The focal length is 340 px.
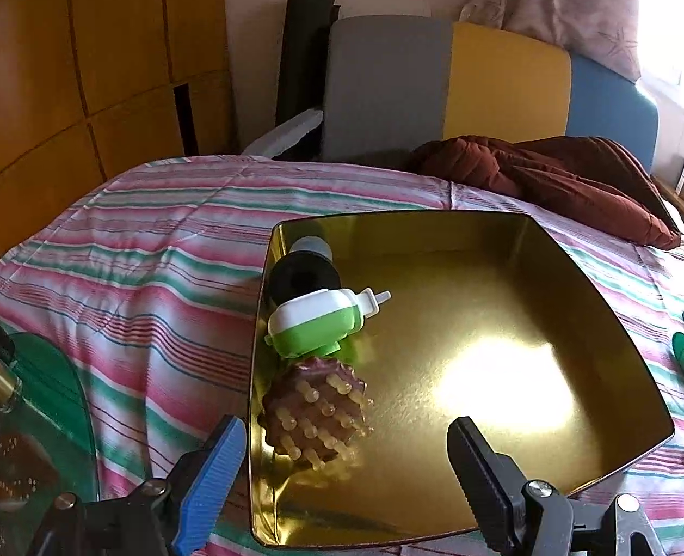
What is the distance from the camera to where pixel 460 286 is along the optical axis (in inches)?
12.45

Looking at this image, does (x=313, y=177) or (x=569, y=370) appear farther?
(x=313, y=177)

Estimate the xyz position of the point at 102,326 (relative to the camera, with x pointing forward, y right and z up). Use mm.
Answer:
(285, -254, -41)

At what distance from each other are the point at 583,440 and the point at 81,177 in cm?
108.5

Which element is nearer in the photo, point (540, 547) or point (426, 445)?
point (540, 547)

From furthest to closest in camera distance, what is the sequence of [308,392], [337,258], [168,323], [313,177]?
[313,177], [337,258], [168,323], [308,392]

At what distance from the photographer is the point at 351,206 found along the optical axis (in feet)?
1.45

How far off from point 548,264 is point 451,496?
0.25 metres

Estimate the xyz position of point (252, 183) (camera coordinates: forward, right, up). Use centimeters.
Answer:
(51.6, -14.3, 15.6)

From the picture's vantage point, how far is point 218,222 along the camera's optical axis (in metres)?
0.42

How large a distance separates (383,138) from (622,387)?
3.168ft

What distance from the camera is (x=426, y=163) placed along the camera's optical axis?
1.866 ft

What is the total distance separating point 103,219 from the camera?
1.572 ft

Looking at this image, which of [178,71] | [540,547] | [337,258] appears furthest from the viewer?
[178,71]

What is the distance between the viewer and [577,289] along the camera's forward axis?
0.26m

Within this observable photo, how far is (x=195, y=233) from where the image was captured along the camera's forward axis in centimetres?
40.5

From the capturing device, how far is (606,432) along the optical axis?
0.18 m

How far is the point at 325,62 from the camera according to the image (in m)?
0.99

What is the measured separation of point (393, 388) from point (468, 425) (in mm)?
136

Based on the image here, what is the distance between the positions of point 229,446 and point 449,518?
15.1cm

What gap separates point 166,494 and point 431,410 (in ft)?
0.63

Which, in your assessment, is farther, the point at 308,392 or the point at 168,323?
the point at 168,323

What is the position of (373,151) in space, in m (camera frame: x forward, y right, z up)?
(1.025, 0.099, 0.411)
